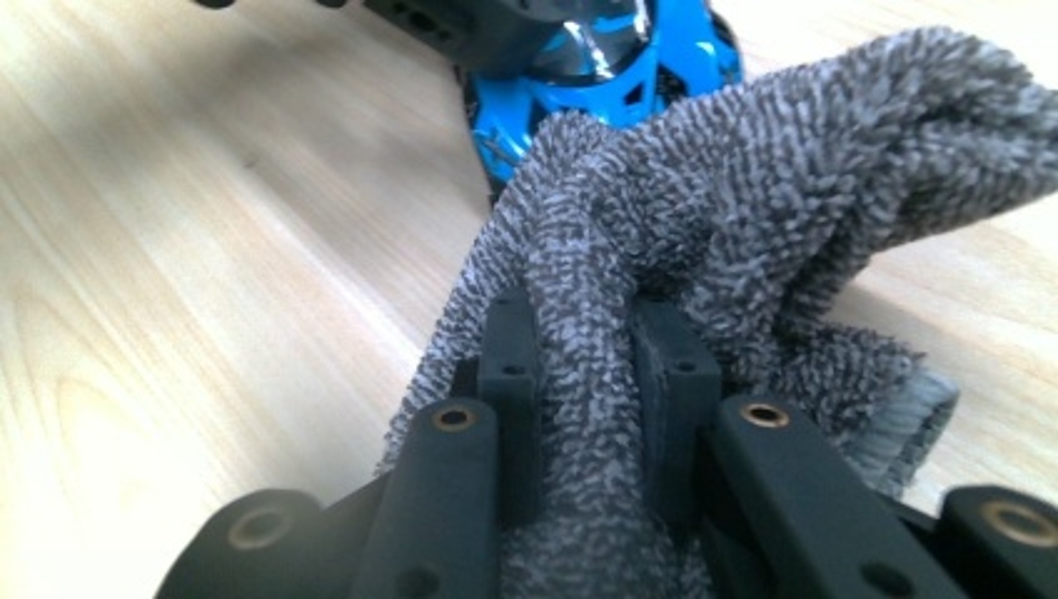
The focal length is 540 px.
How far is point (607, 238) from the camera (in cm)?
8.9
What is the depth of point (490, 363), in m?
0.07
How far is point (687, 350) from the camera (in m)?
0.07
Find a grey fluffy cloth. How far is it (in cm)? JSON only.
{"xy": [724, 205], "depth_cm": 8.0}
